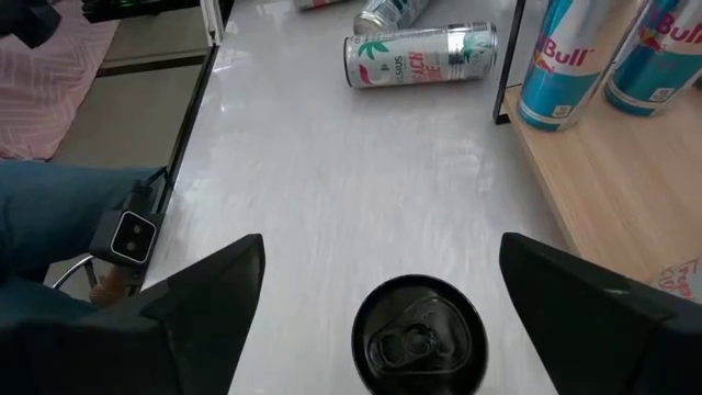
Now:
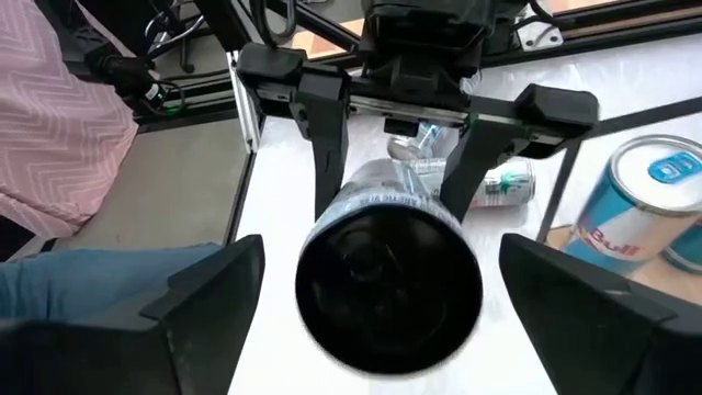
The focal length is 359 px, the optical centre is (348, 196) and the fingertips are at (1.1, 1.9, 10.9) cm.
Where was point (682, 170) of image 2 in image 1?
out of view
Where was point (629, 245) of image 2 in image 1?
[578, 49]
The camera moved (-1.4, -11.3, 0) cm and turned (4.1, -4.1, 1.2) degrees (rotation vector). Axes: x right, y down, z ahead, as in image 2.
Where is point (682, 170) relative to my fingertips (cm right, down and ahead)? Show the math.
Same point in image 1: out of view, so can't triangulate
Depth by eye ≈ 19.4 cm
Right of the camera ≈ 18.3 cm
Down from the camera ≈ -1.4 cm
From the fingertips = (right, down, depth) - fingertips = (18.3, -1.4, 19.4) - (1.1, 1.9, 10.9) = (17.2, -3.3, 8.5) cm
Would closing now pinch that exact spot? no
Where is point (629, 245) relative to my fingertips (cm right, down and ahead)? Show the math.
Same point in image 1: (578, 49)
Lens distortion: small
Corrected for the turn = (578, 49) rotated by (-4.1, 4.1, -1.2) degrees = (606, 67)
Shift in y = 67 - 245 = -178 px
Pixels from centre = 67 - 196 = -129 px
Depth = (focal length · move down - pixels from centre · move ahead) / shift = (359 · (-11.3) - (-129) · 0) / (-178) = (-4056.7 - 0) / (-178) = -4056.7 / (-178) = 22.8 cm
Right of the camera ≈ 18.1 cm
Down from the camera ≈ 3.1 cm
From the fingertips = (right, down, depth) - fingertips = (18.1, 3.1, 22.8) - (1.1, 1.9, 10.9) = (17.0, 1.2, 11.9) cm
Would closing now pinch that exact spot? no
